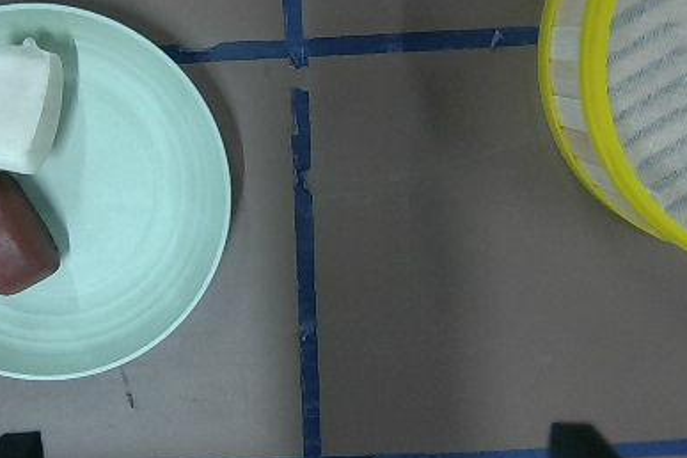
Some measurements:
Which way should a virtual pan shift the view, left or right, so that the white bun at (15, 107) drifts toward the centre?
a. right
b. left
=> b. left
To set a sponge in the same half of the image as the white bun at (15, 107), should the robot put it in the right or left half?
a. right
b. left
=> b. left
